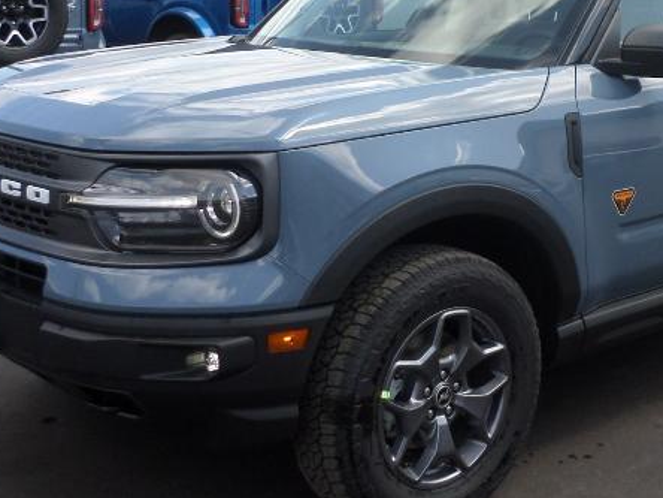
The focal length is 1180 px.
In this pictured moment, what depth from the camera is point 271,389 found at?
9.89 feet

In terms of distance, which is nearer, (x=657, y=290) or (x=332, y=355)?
(x=332, y=355)

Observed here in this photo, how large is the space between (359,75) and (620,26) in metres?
0.89

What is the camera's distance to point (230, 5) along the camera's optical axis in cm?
1068

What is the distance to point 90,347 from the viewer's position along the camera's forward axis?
2.99 metres

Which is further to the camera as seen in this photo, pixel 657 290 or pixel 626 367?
pixel 626 367

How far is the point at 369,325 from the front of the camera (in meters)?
3.07

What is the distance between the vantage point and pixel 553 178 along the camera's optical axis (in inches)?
135

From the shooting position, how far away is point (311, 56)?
158 inches

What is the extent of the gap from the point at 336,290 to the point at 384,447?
1.56 ft

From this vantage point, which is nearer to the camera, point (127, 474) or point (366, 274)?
point (366, 274)

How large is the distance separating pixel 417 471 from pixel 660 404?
54.1 inches

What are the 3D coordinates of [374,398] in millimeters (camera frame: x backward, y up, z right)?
(-3121, -385, 114)

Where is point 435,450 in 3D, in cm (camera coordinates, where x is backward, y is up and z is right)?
(-336, -56, 29)

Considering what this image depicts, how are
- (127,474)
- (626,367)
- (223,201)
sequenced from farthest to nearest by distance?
(626,367) → (127,474) → (223,201)

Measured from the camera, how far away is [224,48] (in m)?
4.30

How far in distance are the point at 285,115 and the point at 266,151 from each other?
0.14 metres

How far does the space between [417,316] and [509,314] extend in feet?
1.11

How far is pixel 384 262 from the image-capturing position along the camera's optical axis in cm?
319

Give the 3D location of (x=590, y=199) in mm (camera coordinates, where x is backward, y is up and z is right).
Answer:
(-3549, 148, 790)

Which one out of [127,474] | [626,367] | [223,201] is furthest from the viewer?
[626,367]

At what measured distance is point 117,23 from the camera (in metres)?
11.8

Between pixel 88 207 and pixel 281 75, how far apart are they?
31.7 inches
